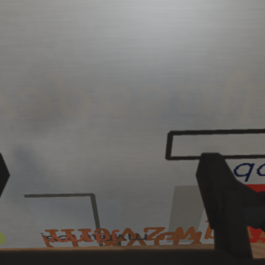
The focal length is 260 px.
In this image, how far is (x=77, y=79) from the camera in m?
0.12

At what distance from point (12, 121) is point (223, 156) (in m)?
0.12

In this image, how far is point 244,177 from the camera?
0.16 m

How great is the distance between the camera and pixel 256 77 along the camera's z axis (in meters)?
0.12

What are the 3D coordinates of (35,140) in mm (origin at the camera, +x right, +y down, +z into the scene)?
(-51, 4, 137)

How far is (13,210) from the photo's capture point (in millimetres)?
176

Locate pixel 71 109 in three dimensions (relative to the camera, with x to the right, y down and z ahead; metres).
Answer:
(-0.029, -0.011, 0.126)

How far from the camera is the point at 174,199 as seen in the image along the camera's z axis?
0.563 feet

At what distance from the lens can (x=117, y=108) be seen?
4.96 inches

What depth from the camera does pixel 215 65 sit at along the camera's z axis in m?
0.11

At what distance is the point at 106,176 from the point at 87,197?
0.02 metres

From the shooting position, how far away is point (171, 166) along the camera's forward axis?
15.2 centimetres

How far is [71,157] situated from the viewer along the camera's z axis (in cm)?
14.6

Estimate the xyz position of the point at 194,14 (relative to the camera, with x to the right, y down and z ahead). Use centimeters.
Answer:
(2.4, -4.5, 10.1)
